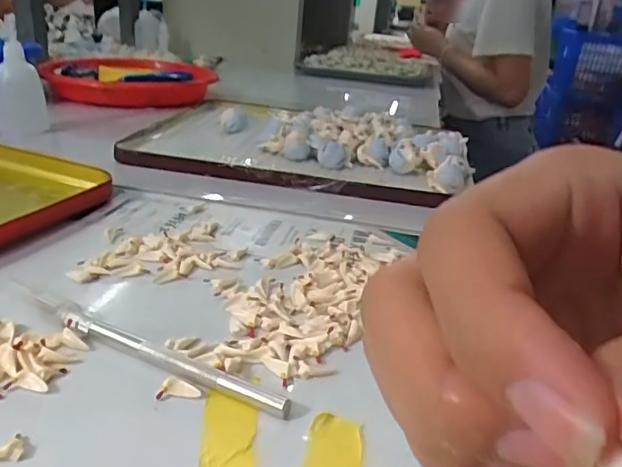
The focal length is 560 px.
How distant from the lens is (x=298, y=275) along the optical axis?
1.024ft

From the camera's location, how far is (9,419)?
199 mm

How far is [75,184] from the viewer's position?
40.7cm

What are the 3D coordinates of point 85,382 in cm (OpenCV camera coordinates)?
(-9.0, 5.9, 22.3)

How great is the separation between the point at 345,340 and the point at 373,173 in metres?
0.267

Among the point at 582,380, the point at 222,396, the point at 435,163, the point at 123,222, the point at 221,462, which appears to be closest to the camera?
the point at 582,380

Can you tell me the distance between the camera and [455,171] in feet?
1.464

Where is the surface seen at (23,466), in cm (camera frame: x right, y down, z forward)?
(-9.4, 7.6, 18.2)

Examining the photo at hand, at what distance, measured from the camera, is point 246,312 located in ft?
0.881

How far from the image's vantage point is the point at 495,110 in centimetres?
127.5

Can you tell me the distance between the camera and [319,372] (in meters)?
0.235

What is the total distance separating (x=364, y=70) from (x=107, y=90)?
54.4 cm

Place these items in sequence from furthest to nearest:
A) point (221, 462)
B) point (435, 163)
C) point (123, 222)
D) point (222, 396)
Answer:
1. point (435, 163)
2. point (123, 222)
3. point (222, 396)
4. point (221, 462)

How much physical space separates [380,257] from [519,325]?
0.257 m

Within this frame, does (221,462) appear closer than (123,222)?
Yes

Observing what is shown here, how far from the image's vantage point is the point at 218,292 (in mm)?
289

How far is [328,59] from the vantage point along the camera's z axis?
1.057 meters

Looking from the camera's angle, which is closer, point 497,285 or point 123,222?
point 497,285

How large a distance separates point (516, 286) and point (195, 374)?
0.165 meters

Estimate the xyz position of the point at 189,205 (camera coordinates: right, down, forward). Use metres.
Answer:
(-0.085, -0.020, 0.390)

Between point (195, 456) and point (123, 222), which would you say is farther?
point (123, 222)

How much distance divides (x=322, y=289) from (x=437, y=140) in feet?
0.926

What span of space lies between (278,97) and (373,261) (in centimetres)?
82.5
